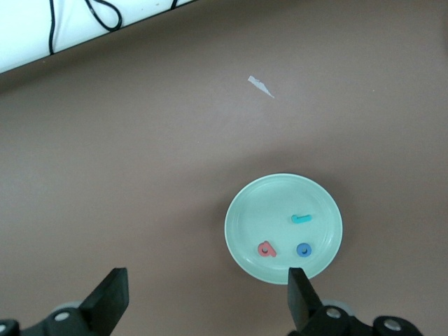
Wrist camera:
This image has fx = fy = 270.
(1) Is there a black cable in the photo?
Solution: Yes, near the top left
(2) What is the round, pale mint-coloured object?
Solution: A plate
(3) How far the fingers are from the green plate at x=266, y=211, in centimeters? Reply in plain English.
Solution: 32.5 cm in a straight line.
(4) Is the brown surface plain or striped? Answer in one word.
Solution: Plain
